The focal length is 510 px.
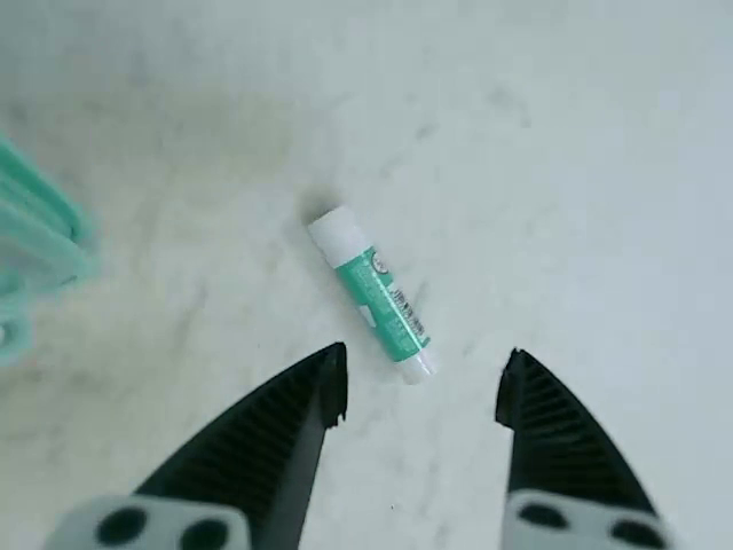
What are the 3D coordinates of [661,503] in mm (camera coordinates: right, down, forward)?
(155, 125, 283)

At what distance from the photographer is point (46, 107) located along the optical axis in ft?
0.678

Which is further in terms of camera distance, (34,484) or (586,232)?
(586,232)

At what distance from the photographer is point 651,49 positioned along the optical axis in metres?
0.282

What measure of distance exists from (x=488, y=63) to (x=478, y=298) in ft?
0.382

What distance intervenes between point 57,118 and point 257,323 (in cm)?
11.4

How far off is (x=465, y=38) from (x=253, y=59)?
10.3 cm

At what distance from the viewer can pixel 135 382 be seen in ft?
0.701

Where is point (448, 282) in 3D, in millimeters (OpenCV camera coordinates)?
(34, 3, 250)

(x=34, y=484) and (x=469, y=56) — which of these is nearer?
(x=34, y=484)

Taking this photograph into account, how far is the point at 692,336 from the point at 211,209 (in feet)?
0.856

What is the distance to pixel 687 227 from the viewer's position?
0.938ft

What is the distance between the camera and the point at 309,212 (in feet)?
0.764

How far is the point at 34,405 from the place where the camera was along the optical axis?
0.204 meters

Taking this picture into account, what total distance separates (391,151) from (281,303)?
0.286ft

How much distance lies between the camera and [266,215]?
0.228 m

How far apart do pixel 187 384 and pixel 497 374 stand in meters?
0.145

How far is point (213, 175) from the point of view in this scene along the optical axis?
0.729 feet

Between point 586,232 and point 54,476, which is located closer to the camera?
point 54,476

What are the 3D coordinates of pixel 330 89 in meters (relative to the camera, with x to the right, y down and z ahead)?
(-0.022, -0.085, 0.237)

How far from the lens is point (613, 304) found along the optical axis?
0.273 meters
